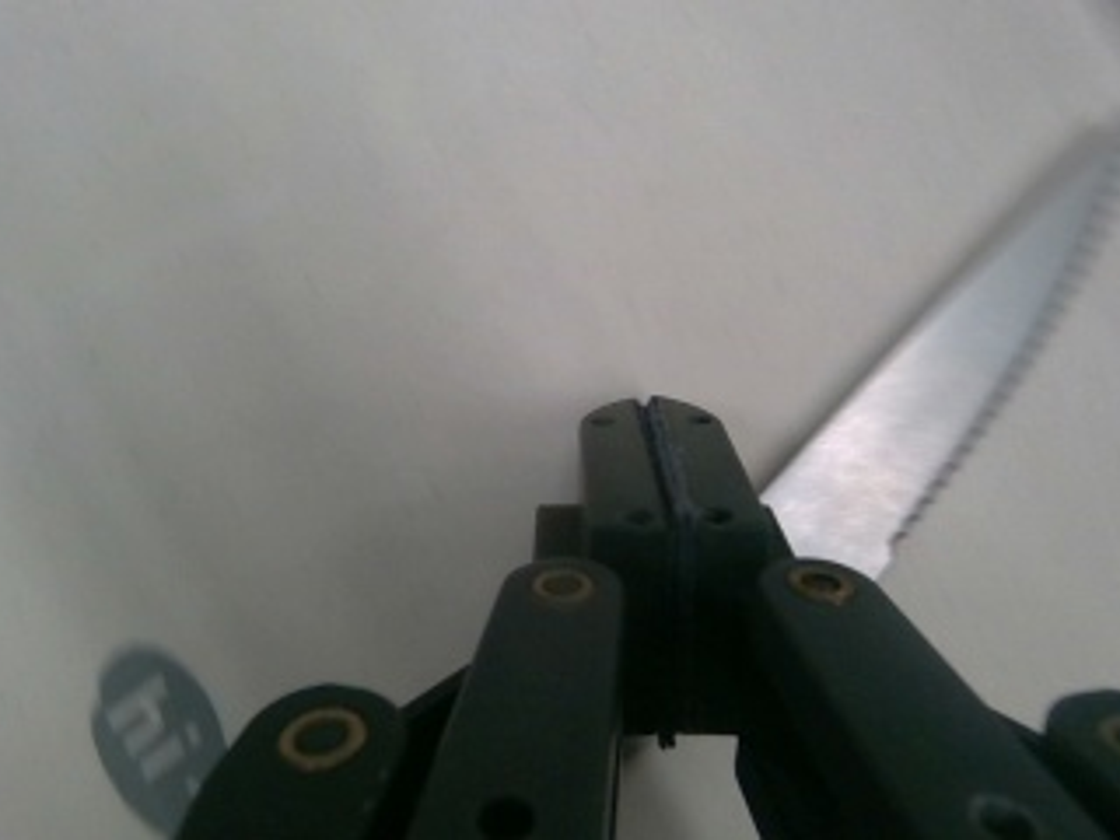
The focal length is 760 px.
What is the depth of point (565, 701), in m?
0.056
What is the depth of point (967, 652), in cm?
10.9
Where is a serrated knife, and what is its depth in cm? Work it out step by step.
Position in the image: (964, 393)
Edges: (932, 301), (1019, 378)
Apparent size = √((1019 - 932)² + (378 - 301)²) = 116 px
Physical size ≈ 1.7 cm
Depth = focal length × physical size / apparent size = 760 × 1.7 / 116 = 11.1 cm
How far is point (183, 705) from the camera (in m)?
0.112
